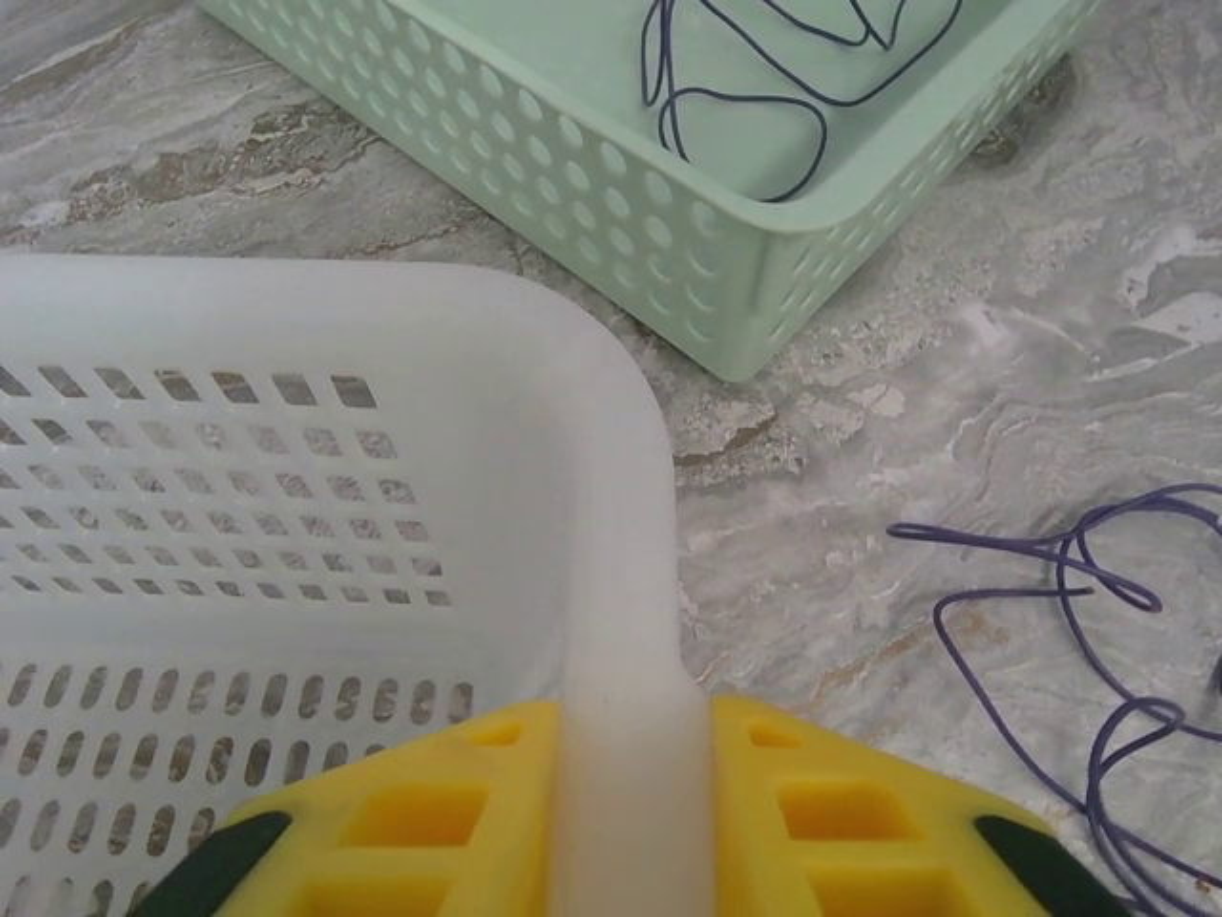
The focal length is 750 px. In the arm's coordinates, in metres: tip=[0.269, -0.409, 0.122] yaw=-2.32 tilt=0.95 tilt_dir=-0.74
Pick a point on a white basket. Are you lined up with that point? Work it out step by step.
White basket: pixel (621, 631)
Spot straight below the gripper: (630, 741)
Error right in the picture ≈ -0.001 m
Error up in the picture ≈ 0.011 m
Picture right, in the arm's axes = (cos(yaw), sin(yaw)) = (cos(-2.32), sin(-2.32)) = (-0.681, -0.732)
Picture up, in the arm's axes = (-sin(yaw), cos(yaw)) = (0.732, -0.681)
Move = error right × picture right + error up × picture up = -0.001 × (-0.681, -0.732) + 0.011 × (0.732, -0.681) = (0.009, -0.007) m
Goal = tip + move = (0.269, -0.409) + (0.009, -0.007) = (0.278, -0.416) m
Length of the move = √(0.009² + (-0.007)²) = 0.011 m
Lined up (within 0.02 m)? 0.011 < 0.02, so yes
